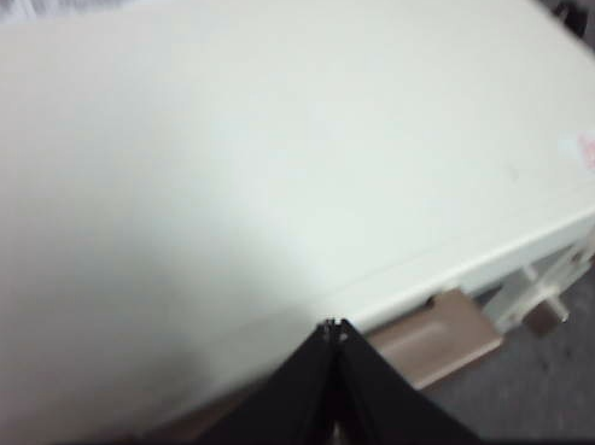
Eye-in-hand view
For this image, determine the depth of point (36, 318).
6.4in

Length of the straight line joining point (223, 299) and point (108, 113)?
3.5in

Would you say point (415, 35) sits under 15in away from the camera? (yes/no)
yes

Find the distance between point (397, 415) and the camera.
3.3in

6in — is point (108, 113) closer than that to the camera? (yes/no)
no

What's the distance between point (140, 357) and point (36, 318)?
1.3in

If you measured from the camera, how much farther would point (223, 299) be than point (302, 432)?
3.5in

